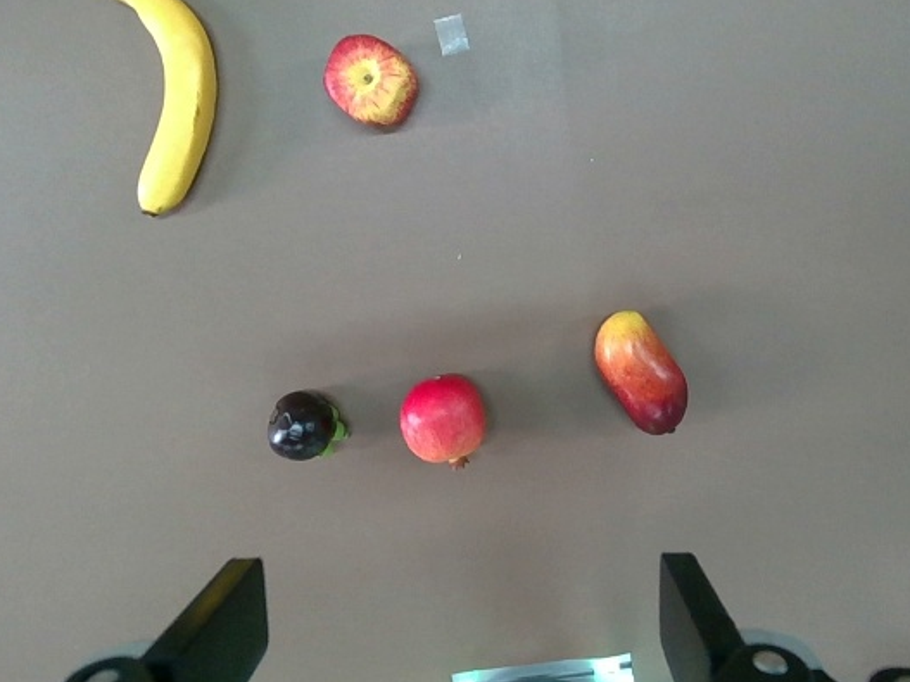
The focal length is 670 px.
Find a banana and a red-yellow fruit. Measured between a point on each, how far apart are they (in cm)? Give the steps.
Banana: at (183, 130), depth ≈ 55.3 cm
Red-yellow fruit: at (636, 363), depth ≈ 59.1 cm
Gap in the image plane ≈ 43.0 cm
Depth gap = 59.1 - 55.3 = 3.8 cm
Straight-line distance = √(gap in the image plane² + depth gap²) = √(43.0² + 3.8²) = 43.2 cm
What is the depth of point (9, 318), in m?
0.618
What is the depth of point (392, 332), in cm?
62.7
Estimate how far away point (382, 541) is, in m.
0.679
